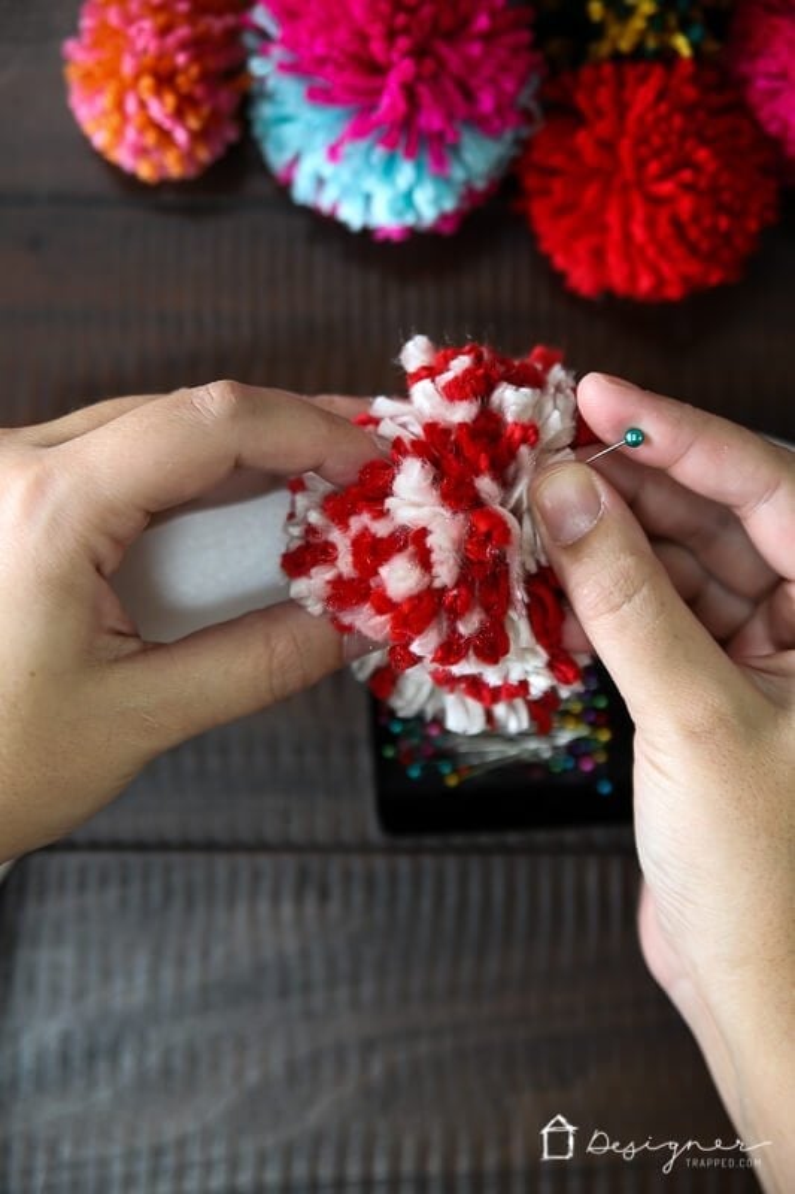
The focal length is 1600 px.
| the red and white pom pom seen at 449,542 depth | 0.338 meters |
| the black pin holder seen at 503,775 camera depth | 0.447 meters |
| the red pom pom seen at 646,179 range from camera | 0.439 meters |
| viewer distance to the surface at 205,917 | 0.459 meters |
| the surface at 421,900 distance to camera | 0.459 meters |
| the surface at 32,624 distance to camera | 0.350 meters |
